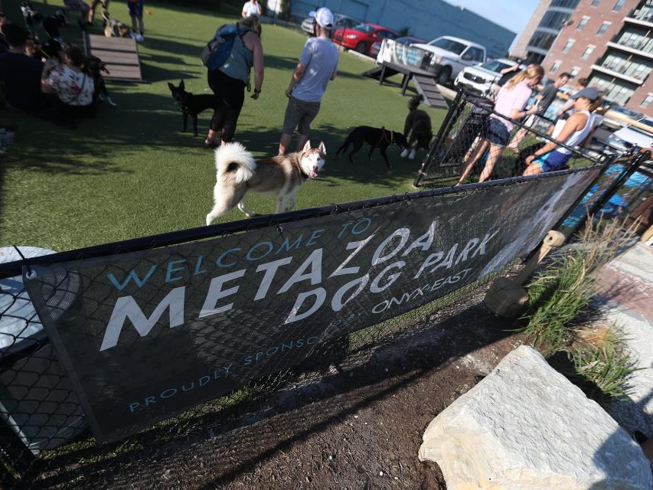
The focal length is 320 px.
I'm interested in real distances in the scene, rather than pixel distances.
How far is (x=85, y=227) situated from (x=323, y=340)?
2.82 m

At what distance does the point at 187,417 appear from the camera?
2.14 metres

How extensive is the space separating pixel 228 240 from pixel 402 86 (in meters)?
14.7

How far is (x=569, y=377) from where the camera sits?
3.04 metres

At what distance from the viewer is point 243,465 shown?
198 cm

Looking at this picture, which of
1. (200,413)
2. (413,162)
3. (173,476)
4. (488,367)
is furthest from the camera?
(413,162)

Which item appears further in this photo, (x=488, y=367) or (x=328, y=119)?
(x=328, y=119)

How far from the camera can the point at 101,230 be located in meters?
3.32

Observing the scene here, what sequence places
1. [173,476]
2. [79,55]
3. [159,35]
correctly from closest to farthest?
[173,476] < [79,55] < [159,35]

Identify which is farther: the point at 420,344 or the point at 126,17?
the point at 126,17

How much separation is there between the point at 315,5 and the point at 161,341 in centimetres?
3480

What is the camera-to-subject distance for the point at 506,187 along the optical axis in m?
2.69

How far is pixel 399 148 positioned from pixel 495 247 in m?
4.90

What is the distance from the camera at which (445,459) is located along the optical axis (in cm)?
216

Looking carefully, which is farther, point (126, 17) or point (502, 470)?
point (126, 17)

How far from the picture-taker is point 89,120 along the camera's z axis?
5.17m

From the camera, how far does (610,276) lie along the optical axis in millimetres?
4897

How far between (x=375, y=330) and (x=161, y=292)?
7.48 feet

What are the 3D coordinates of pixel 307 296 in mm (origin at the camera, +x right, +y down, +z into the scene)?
(-118, 313, 1941)

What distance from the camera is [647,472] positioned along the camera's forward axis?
2023mm

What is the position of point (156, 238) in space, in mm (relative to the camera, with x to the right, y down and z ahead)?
(-636, -25, 1177)

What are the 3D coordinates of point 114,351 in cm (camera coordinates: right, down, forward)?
(-90, 45, 132)

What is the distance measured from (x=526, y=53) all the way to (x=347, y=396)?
6397cm
